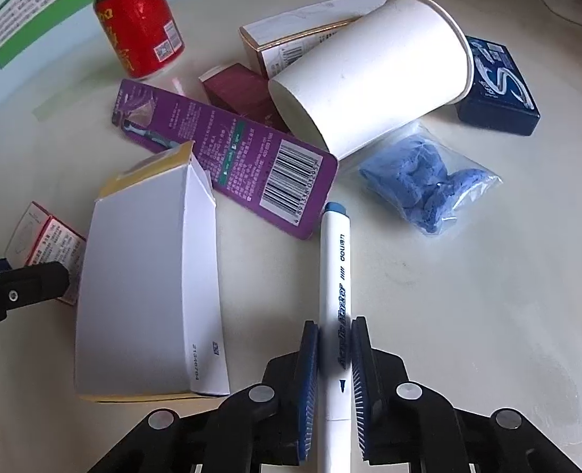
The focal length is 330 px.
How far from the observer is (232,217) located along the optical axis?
169 millimetres

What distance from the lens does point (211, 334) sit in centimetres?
12.5

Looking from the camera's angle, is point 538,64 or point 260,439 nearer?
point 260,439

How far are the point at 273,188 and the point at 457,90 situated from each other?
0.107 meters

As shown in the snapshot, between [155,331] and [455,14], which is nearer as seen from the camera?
[155,331]

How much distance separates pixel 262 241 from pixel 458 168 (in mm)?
98

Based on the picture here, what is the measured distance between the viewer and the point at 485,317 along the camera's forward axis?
0.117 meters

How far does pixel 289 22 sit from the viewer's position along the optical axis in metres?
0.174

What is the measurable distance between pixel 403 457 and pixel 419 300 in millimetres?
78

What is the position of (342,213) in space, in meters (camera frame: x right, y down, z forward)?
(0.023, -0.010, 0.143)

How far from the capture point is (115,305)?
11.6cm

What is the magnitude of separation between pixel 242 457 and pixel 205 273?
91mm

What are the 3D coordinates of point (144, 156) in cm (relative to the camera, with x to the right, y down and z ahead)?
(-10.6, -5.7, 21.3)

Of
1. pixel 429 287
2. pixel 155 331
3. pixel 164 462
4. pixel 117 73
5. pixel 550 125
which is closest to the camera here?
pixel 164 462

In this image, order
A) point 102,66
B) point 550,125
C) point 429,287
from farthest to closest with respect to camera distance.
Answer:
point 102,66, point 550,125, point 429,287

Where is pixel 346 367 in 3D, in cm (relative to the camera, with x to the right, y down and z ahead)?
(1.9, 4.6, 10.8)

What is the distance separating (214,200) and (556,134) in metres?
0.219

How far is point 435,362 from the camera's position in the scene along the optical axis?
11.4 cm

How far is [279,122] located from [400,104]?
65 millimetres

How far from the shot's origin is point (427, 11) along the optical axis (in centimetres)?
11.9

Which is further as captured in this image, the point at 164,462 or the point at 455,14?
the point at 455,14

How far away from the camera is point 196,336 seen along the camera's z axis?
112 mm

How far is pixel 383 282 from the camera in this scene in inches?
5.31
